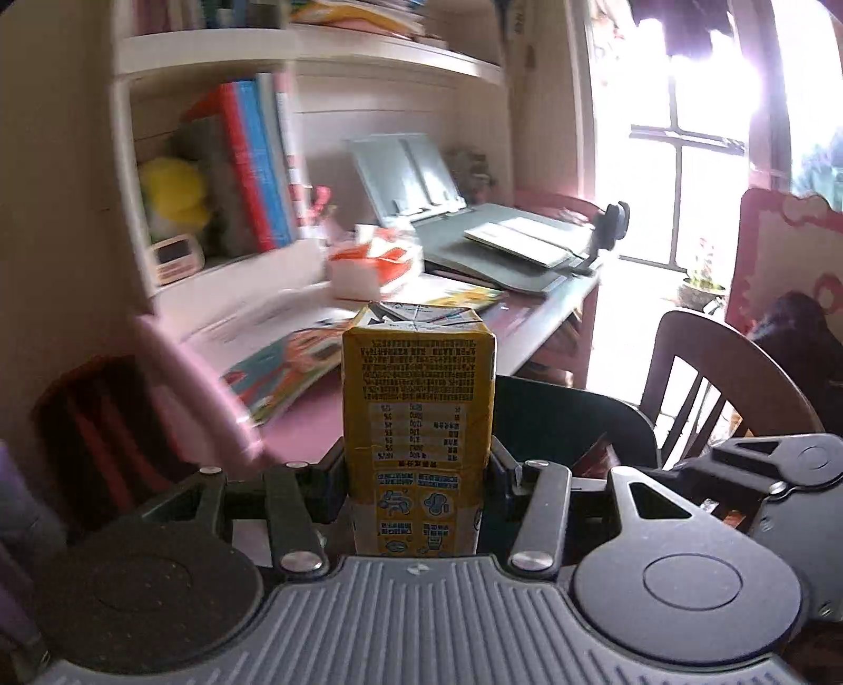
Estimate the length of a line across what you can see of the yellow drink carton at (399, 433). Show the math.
Actual size ≈ 4.1 cm
Endpoints: (343, 432), (491, 436)
Apparent size = √((491 − 343)² + (436 − 432)²) = 148 px
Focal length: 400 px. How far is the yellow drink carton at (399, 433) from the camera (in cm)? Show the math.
Distance from the camera = focal length × actual size / apparent size = 400 × 4.1 / 148 = 11.1 cm
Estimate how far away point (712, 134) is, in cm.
174.4
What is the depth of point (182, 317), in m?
0.49
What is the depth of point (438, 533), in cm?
11.6
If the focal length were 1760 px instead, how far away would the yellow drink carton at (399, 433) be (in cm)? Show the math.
Distance from the camera = focal length × actual size / apparent size = 1760 × 4.1 / 148 = 48.8 cm
